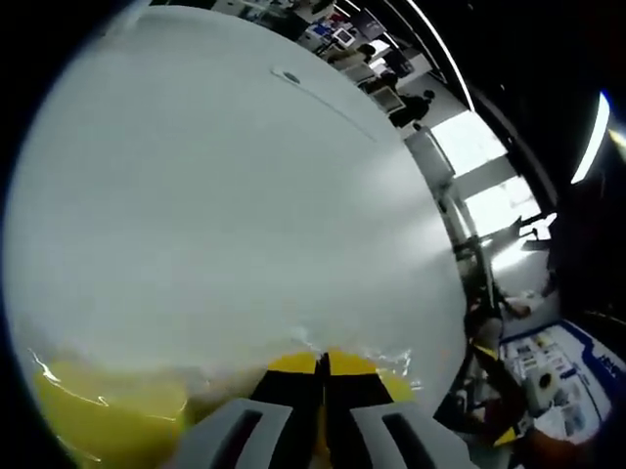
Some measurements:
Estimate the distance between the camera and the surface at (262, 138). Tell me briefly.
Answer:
The camera is 170 mm from the surface at (262, 138).
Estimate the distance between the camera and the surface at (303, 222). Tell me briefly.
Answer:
The camera is 169 mm from the surface at (303, 222).
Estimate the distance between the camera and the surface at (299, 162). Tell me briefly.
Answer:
The camera is 195 mm from the surface at (299, 162).
